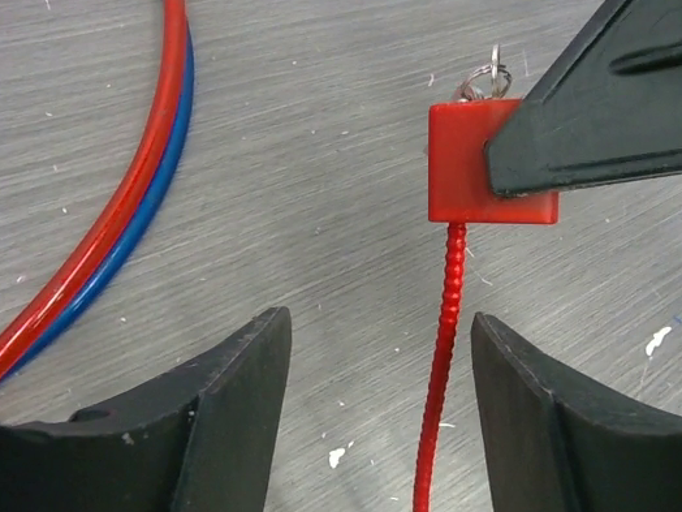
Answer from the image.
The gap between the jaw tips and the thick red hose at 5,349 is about 0.183m.
